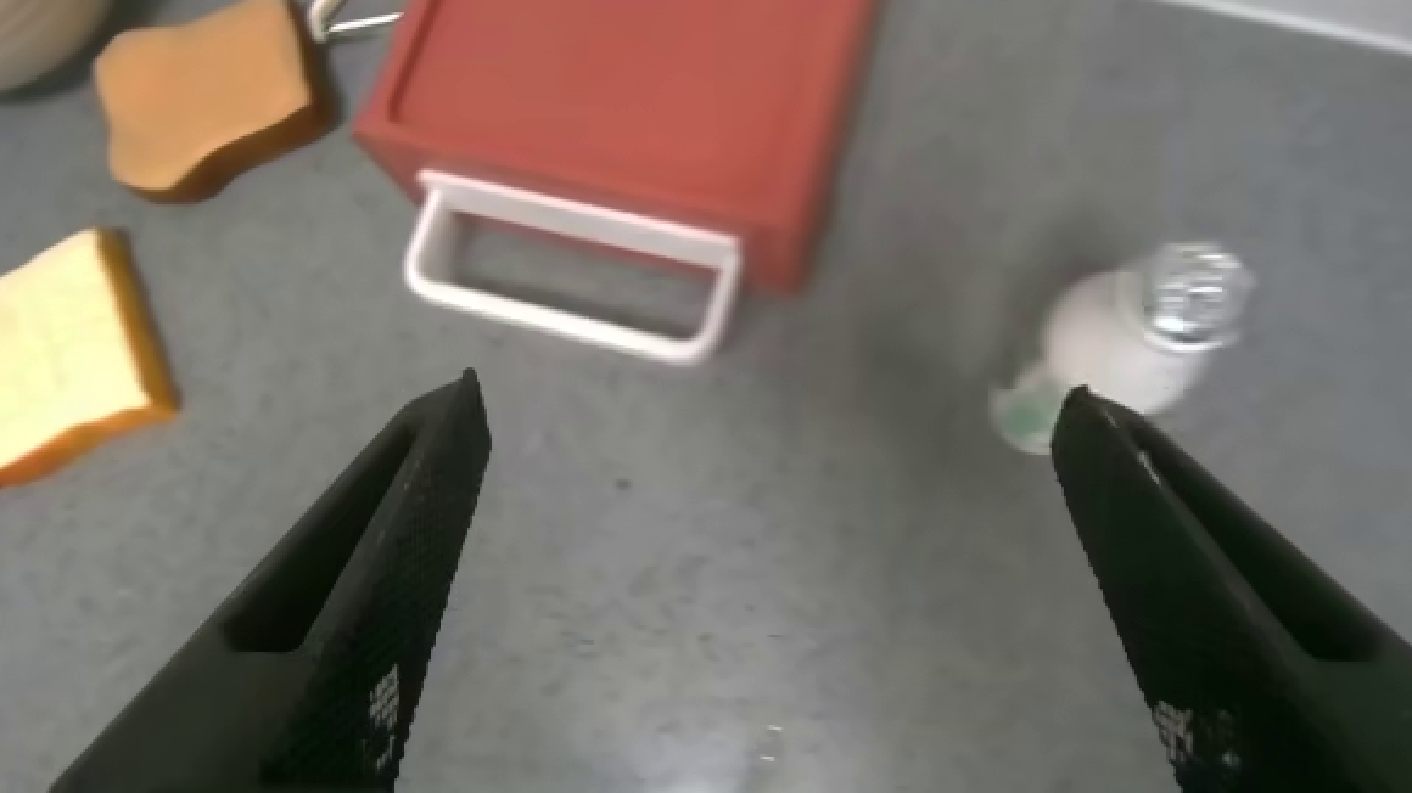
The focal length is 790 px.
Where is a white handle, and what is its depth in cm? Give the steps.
Pixel: (458, 195)
Endpoints: (413, 236), (732, 306)
Span in pixels = √((732 - 413)² + (306 - 236)²) = 327 px
True span ≈ 15.1 cm
Depth = focal length · true span / span in pixels = 790 · 15.1 / 327 = 36.5 cm
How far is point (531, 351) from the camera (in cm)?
39.2
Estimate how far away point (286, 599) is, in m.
0.078
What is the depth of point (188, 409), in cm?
40.5
